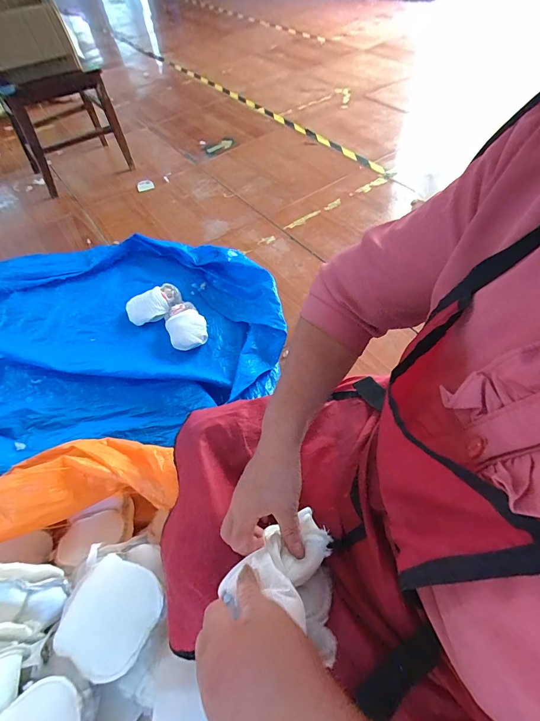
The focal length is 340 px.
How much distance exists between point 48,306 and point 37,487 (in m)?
0.762

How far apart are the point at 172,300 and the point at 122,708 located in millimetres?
965

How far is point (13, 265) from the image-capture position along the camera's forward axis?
4.005 ft

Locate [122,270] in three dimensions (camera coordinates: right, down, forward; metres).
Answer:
(-0.542, -0.332, 1.240)

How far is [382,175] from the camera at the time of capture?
1.583 meters

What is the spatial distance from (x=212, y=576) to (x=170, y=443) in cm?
54.3

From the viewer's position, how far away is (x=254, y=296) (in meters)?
1.117

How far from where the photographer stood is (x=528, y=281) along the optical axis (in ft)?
0.630

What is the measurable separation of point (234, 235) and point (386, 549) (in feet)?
4.230

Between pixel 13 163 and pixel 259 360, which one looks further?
pixel 13 163

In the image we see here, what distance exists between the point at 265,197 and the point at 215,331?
0.812 metres

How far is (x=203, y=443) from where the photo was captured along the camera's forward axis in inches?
18.88

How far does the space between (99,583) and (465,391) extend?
0.633 meters

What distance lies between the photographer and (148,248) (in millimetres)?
1268

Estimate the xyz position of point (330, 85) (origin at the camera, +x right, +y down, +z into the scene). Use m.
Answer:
(0.403, -1.822, 2.242)

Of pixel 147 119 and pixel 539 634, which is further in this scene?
pixel 147 119

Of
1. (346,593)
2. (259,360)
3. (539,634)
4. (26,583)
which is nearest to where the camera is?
(539,634)

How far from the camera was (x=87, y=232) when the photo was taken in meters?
1.426

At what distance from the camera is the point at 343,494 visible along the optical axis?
387 millimetres

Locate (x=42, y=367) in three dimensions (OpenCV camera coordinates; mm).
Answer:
(-669, 20, 995)

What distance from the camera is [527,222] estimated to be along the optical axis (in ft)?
0.681

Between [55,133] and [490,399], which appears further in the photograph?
[55,133]

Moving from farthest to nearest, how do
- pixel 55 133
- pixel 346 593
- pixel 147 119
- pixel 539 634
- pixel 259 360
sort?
pixel 147 119 > pixel 55 133 > pixel 259 360 > pixel 346 593 > pixel 539 634
